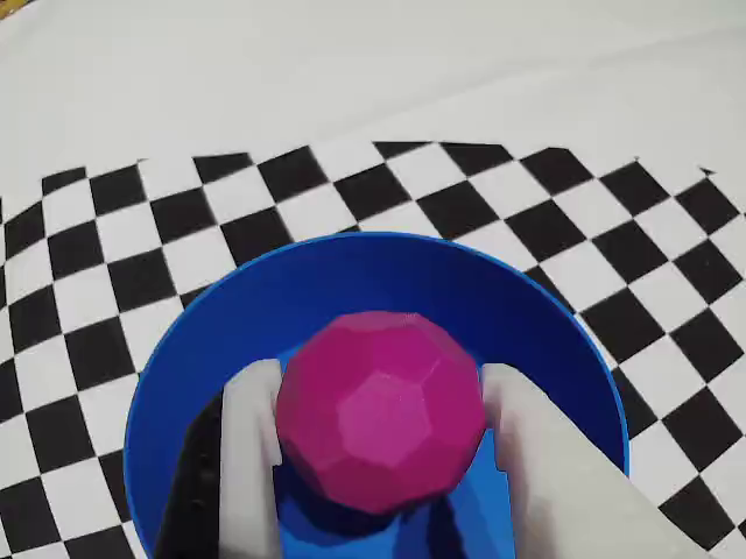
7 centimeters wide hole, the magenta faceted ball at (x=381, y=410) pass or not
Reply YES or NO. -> YES.
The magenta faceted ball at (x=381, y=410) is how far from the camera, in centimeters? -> 10.0 centimeters.
